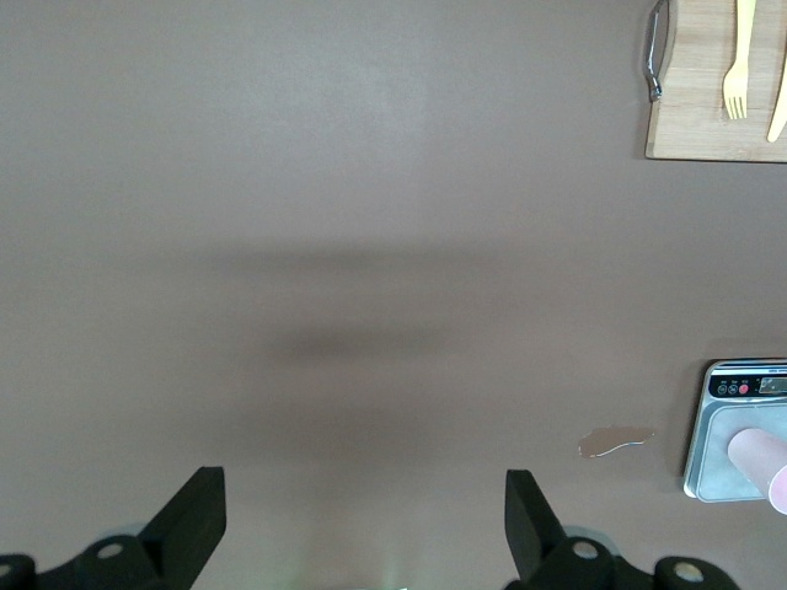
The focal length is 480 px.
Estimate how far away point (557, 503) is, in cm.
65.3
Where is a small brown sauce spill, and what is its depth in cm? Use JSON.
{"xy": [614, 440], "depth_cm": 63.5}
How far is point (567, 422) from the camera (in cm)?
62.0
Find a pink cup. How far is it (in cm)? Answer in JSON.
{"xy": [765, 452], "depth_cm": 56.4}
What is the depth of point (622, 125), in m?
0.527
